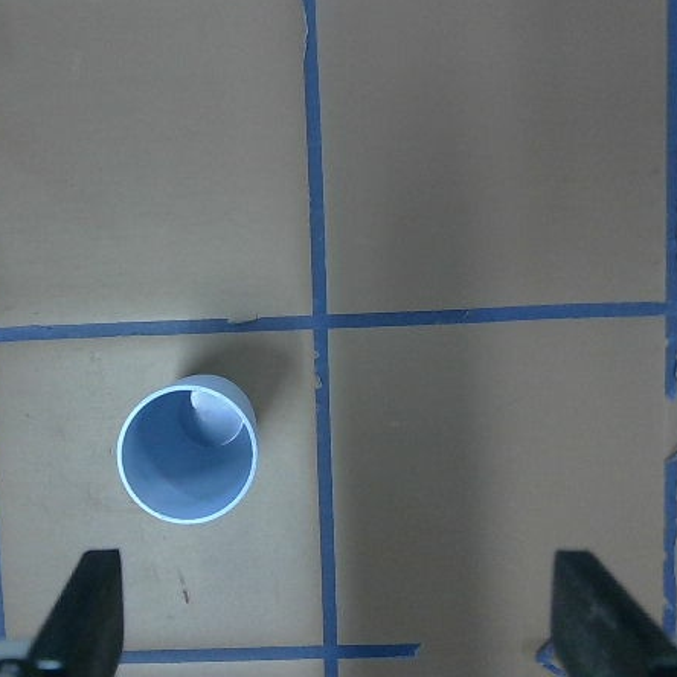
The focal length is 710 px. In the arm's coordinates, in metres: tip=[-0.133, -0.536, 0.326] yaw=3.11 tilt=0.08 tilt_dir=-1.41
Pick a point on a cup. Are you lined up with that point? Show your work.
Cup: pixel (185, 456)
Going straight down, the gripper lands at: (306, 380)
Gap right in the picture ≈ -0.082 m
Gap up in the picture ≈ -0.047 m
Picture right, in the arm's axes = (cos(yaw), sin(yaw)) = (cos(3.11), sin(3.11)) = (-1.000, 0.032)
Picture up, in the arm's axes = (-sin(yaw), cos(yaw)) = (-0.032, -1.000)
Move = gap right * picture right + gap up * picture up = -0.082 * (-1.000, 0.032) + (-0.047) * (-0.032, -1.000) = (0.084, 0.044) m
New position = tip + move = (-0.133, -0.536) + (0.084, 0.044) = (-0.049, -0.492) m
Distance to move = sqrt(0.084^2 + 0.044^2) = 0.095 m
Lined up (within 0.02 m)? 0.095 >= 0.02, so no
